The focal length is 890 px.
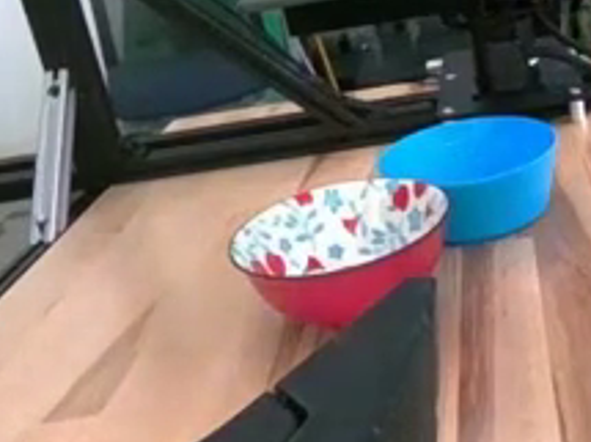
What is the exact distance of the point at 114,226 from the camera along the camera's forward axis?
0.746m

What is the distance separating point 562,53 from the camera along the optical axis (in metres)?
0.753

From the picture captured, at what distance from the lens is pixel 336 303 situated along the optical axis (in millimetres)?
455

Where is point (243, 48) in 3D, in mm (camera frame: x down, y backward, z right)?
(-151, -786, -42)

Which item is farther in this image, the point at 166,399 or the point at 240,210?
the point at 240,210

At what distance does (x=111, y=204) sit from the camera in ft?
2.623

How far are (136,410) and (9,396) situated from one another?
0.088m

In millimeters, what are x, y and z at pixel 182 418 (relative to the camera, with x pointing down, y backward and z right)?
(96, -462, -52)

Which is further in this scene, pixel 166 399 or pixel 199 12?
pixel 199 12

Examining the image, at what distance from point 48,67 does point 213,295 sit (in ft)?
1.091

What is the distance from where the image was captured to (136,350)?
1.781 feet

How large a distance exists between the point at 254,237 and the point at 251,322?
0.166ft

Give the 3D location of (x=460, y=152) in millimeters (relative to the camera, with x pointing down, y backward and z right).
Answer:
(-49, -622, 118)

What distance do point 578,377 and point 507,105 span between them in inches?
14.84

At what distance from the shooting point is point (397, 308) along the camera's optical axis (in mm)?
93

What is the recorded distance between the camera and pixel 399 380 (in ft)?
0.252

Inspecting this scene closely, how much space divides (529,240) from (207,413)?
0.216m

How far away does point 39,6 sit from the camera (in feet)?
2.595

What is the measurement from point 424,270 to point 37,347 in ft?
0.823

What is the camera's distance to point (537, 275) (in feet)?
1.625
